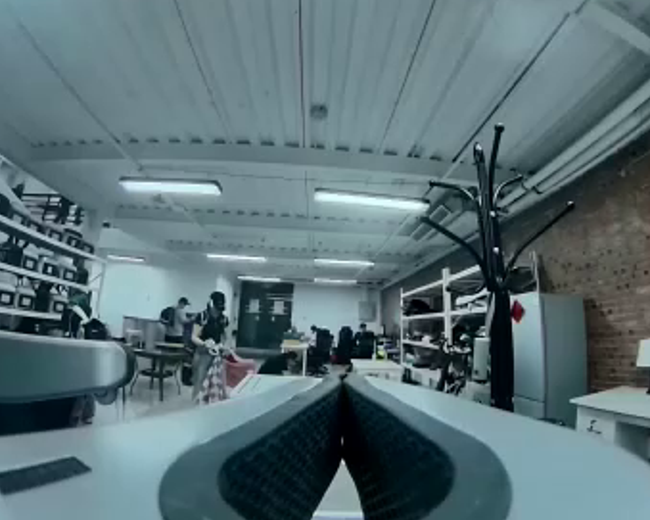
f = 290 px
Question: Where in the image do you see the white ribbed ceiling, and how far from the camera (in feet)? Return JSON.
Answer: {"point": [298, 8], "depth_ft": 4.2}

